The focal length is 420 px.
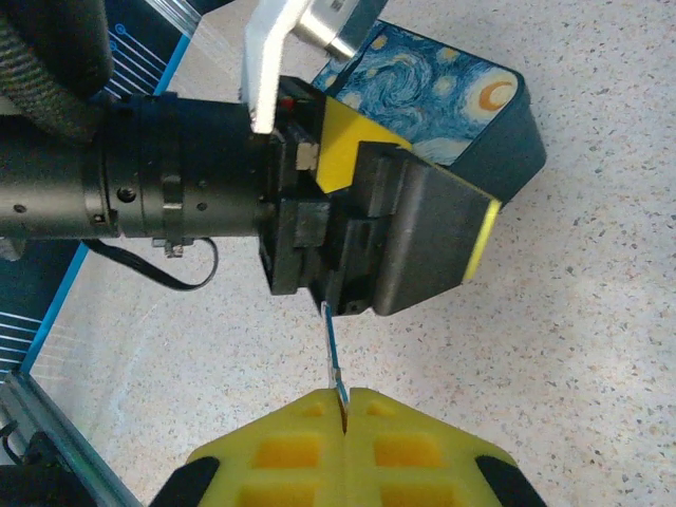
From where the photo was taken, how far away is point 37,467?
461 mm

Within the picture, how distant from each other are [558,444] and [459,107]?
0.645 feet

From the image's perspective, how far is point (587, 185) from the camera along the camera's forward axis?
25.9 centimetres

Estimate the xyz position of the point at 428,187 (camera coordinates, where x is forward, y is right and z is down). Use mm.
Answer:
(131, 28, -22)

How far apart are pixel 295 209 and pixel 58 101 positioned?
0.074 m

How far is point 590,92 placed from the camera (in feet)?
0.920

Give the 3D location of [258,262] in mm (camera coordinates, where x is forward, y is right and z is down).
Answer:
(420, -82, 5)

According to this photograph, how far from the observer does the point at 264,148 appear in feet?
0.514

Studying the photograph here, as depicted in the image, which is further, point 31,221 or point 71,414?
point 71,414

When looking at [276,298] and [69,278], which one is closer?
[276,298]

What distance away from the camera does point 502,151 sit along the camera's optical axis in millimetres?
240

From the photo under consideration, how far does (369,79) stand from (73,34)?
22.5 cm

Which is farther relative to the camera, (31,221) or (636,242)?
(636,242)

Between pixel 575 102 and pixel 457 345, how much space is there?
0.187m

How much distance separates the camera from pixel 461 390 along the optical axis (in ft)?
0.849

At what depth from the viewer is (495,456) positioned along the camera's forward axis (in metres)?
0.063

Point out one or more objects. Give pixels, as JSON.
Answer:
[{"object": "key", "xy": [333, 349]}]

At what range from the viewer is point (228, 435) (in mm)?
71
